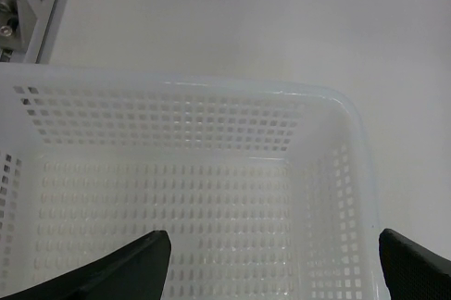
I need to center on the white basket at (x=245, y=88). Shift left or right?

I'd say left.

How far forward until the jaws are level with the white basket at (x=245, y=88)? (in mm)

194mm or so.

